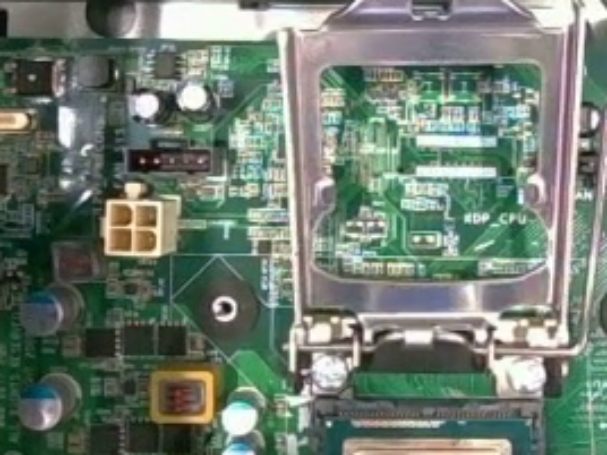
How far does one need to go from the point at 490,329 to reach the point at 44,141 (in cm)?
8.9

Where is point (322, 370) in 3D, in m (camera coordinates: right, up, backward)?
(0.004, -0.026, -0.165)

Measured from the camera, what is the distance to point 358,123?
0.164 metres

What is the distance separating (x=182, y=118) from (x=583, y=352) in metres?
0.085

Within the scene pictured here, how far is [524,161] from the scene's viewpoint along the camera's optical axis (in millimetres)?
162

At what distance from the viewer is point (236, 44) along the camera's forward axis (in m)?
0.165

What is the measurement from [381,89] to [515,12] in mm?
35

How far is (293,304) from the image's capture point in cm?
16.6

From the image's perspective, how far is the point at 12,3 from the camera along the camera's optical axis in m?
0.176

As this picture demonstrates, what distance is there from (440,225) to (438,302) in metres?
0.014

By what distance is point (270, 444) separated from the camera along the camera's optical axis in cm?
16.8

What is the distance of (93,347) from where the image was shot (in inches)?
6.68

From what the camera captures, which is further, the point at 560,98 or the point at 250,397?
the point at 250,397

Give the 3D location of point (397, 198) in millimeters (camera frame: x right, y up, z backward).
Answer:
(17, 6, -164)

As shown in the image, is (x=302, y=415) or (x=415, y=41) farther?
(x=302, y=415)

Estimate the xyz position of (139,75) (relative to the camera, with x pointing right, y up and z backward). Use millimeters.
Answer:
(-30, 28, -166)

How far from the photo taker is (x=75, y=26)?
6.86 inches

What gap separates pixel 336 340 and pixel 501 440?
0.034 metres

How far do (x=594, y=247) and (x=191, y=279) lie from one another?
73 mm

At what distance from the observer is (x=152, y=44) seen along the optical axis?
0.166 meters
